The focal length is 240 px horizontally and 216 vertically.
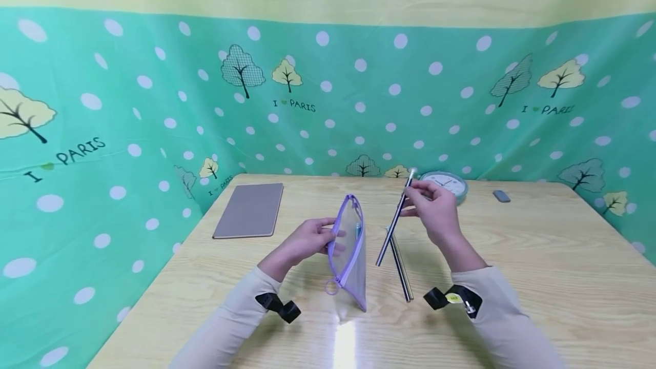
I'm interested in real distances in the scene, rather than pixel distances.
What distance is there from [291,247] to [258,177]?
1.482ft

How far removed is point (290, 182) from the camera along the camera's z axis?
0.74 m

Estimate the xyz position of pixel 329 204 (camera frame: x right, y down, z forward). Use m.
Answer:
(-0.005, 0.061, 0.654)

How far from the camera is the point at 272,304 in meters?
0.35

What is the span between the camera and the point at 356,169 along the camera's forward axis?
731 mm

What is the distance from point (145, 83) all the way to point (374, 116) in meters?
0.51

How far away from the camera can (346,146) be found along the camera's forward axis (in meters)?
0.67

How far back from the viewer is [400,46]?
0.48 meters

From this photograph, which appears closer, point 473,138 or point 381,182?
point 473,138

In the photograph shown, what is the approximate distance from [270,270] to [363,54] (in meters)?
0.49

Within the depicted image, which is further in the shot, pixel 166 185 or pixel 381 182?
pixel 381 182

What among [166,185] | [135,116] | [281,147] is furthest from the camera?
[281,147]

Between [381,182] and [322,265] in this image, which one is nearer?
[322,265]

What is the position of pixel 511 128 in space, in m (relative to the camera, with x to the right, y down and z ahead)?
(0.459, -0.160, 0.609)

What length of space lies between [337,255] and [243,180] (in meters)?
0.46

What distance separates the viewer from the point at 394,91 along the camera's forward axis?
1.790 feet

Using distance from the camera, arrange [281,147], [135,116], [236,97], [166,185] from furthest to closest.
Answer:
[281,147]
[236,97]
[166,185]
[135,116]

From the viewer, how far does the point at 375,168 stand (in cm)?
71.6

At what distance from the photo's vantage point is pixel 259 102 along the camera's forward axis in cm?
61.4

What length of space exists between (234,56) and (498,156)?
0.72 m

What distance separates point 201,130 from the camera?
25.95 inches

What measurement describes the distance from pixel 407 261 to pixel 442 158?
0.35 m

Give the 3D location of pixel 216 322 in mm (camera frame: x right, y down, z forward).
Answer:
(-165, 219, 342)
